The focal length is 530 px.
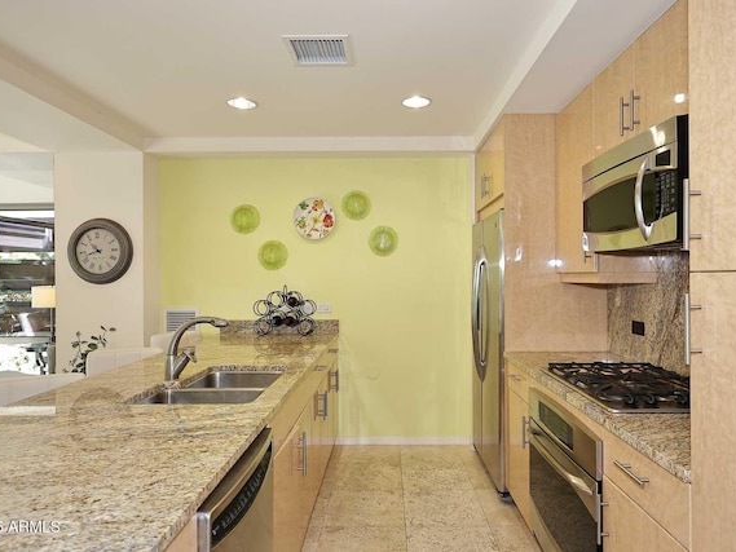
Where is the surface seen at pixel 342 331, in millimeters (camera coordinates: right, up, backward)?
(-209, -452, -4311)

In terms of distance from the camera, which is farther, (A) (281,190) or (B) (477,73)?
(A) (281,190)

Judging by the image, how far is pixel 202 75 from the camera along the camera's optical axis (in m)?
2.84

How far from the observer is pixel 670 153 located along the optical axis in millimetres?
1711

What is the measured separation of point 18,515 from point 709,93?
5.24 ft

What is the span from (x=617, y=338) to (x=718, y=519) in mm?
1949

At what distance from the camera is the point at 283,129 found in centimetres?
382

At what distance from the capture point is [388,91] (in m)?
3.04

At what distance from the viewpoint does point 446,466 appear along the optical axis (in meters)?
3.77

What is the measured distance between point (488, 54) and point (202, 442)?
7.09 feet

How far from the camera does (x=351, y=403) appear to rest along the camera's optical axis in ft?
14.2

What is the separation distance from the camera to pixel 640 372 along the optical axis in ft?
7.60

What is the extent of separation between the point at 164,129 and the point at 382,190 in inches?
66.3

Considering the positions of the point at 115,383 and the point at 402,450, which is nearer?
the point at 115,383

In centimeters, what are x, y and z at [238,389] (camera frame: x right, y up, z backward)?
(-53, -47, -219)

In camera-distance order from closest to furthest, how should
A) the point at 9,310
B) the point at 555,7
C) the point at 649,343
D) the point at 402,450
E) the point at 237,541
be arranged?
the point at 237,541, the point at 555,7, the point at 649,343, the point at 402,450, the point at 9,310

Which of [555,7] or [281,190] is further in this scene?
[281,190]

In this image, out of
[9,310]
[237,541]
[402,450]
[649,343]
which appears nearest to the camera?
[237,541]

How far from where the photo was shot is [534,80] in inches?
101

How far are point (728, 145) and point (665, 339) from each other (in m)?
1.60

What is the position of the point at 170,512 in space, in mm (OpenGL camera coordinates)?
(-353, -423, -954)

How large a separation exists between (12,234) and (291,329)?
346 cm

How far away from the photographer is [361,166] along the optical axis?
4303 mm
